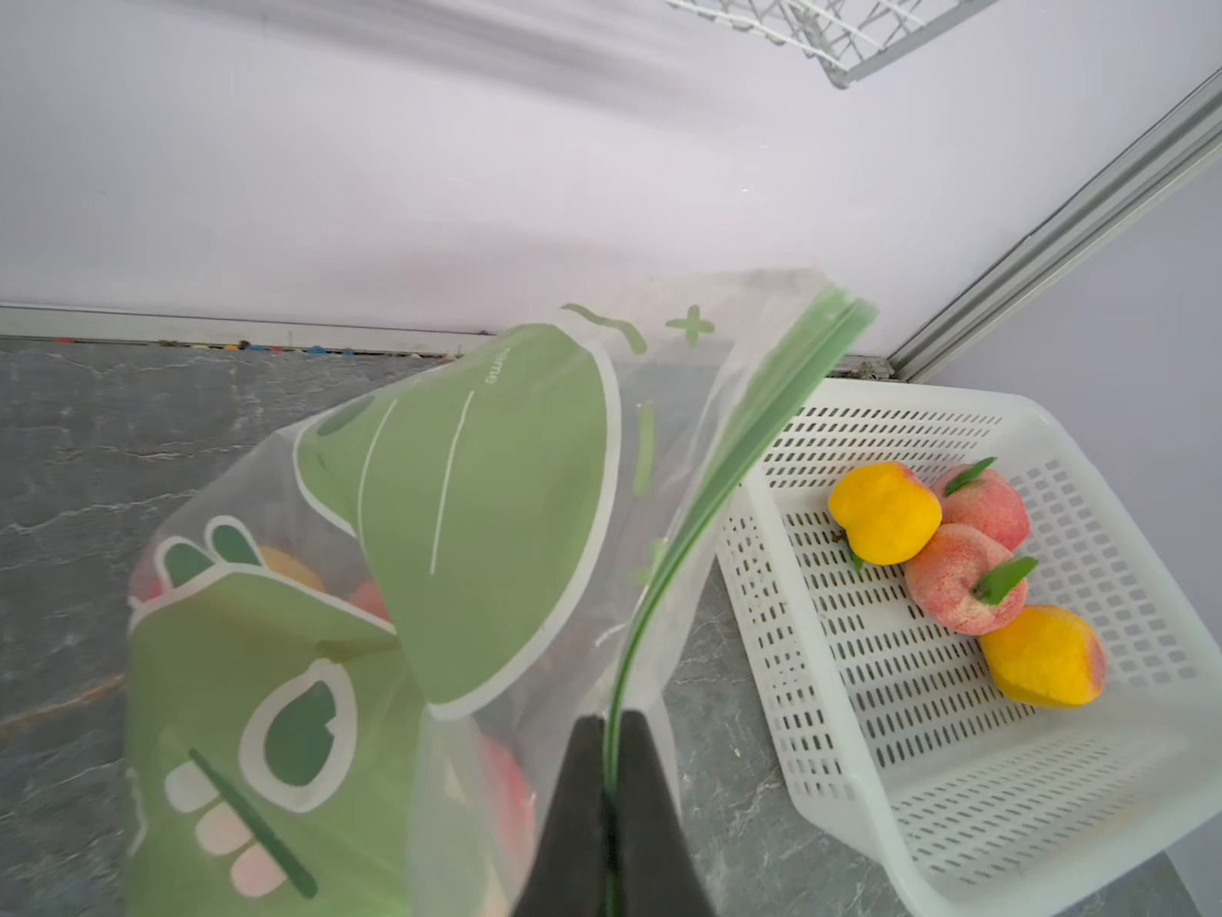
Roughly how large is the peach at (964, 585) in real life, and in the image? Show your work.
Actual size ≈ 6.7 cm
Opposite edges: (943, 624), (991, 539)
Size in pixels = √((991 − 943)² + (624 − 539)²) = 98 px
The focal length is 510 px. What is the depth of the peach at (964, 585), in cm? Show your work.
Depth = focal length × actual size ÷ size in pixels = 510 × 6.7 ÷ 98 = 34.9 cm
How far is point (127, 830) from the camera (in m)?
0.208
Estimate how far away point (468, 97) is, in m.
0.288
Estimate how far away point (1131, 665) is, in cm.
38.0
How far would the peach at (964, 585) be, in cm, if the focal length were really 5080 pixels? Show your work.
Depth = focal length × actual size ÷ size in pixels = 5080 × 6.7 ÷ 98 = 347.3 cm
